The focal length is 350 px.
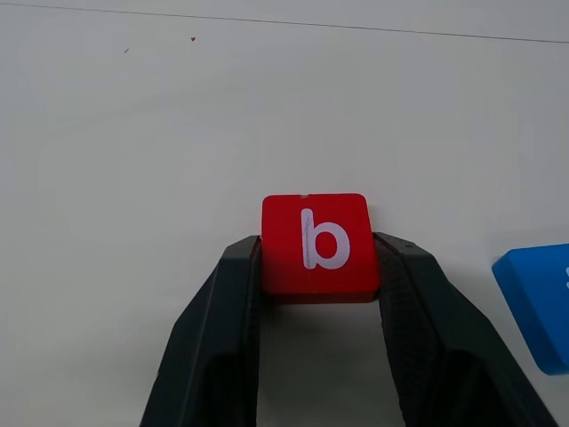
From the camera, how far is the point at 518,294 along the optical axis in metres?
0.101

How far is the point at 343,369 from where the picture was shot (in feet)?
0.312

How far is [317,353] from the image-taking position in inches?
3.86

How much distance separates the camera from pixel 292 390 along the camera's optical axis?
92mm

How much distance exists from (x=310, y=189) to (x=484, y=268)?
0.208 feet

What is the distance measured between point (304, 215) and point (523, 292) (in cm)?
6.6

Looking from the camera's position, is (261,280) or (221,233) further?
(221,233)

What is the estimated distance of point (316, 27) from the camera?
0.191 meters

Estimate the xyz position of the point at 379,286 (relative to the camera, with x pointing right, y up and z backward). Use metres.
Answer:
(0.025, -0.018, -0.089)

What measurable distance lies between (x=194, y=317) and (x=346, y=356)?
1.99 inches

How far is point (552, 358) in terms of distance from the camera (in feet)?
0.299

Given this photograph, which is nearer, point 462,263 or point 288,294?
point 288,294

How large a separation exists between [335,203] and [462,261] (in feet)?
0.165

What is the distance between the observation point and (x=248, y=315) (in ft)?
0.215

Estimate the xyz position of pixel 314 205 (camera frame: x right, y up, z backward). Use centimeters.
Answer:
(0.9, 0.2, -9.9)

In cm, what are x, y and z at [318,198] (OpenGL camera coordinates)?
(1.1, 0.4, -10.0)

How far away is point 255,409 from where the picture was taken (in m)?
0.075

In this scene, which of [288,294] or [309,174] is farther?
[309,174]

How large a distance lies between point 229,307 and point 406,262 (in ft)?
0.124

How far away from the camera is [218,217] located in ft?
0.400

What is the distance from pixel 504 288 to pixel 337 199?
0.060 m
